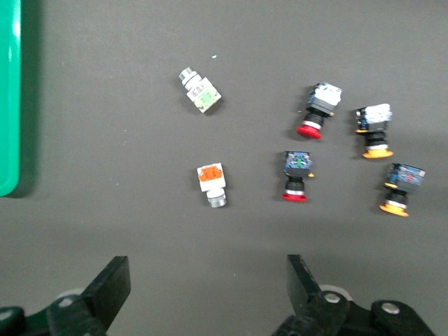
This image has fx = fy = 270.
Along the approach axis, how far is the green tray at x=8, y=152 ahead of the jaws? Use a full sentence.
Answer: The remaining forward travel before the fingers are even with the green tray at x=8, y=152 is 25.9 centimetres.
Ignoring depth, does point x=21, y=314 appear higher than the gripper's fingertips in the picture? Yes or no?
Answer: No.
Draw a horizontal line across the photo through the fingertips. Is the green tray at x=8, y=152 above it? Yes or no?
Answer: Yes.
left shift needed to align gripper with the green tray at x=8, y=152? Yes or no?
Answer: Yes.
